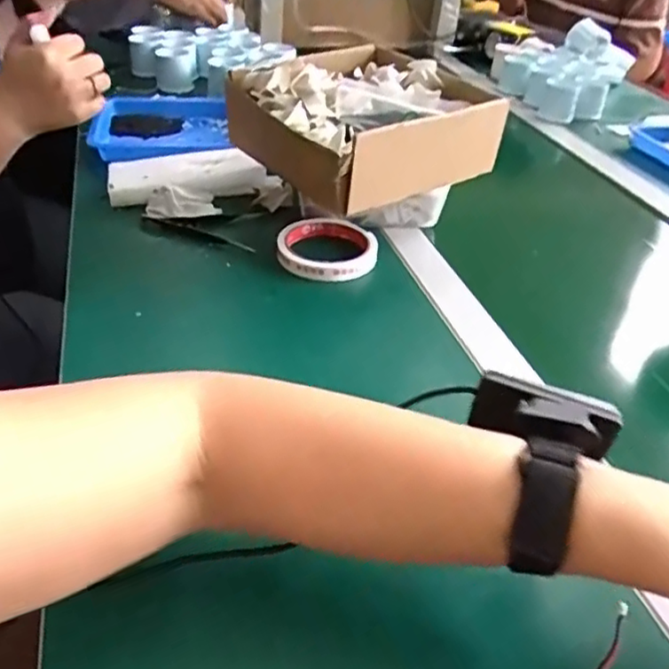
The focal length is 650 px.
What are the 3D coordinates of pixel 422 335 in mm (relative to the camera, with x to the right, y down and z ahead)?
(81, 1, 602)

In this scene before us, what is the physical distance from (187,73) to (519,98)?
533 millimetres

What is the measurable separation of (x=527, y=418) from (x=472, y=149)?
0.341 m

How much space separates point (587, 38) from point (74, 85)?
2.884 ft

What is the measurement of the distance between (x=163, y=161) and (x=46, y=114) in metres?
0.134

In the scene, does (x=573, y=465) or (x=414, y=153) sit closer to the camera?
(x=573, y=465)

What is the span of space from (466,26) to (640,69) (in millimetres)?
717

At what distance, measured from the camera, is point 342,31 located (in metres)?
1.172

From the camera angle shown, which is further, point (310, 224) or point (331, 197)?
point (310, 224)

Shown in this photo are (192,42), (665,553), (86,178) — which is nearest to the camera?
(665,553)

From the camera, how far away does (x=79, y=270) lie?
24.16 inches

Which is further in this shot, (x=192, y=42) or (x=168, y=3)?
(x=168, y=3)

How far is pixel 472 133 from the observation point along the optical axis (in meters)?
0.569

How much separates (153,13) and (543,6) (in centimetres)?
115.0

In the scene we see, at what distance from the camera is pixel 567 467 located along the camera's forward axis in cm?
27.9

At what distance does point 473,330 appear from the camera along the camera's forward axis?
0.651 metres

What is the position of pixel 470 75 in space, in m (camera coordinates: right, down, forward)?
(0.248, -0.471, 1.189)

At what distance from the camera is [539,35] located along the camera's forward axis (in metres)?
1.192

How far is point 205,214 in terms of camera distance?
2.158ft

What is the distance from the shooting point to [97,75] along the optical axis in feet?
2.099

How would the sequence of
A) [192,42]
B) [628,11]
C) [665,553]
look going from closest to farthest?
[665,553] < [192,42] < [628,11]

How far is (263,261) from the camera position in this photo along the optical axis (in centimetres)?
60.5

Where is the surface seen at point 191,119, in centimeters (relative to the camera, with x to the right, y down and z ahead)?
(-18.8, -28.3, 85.8)
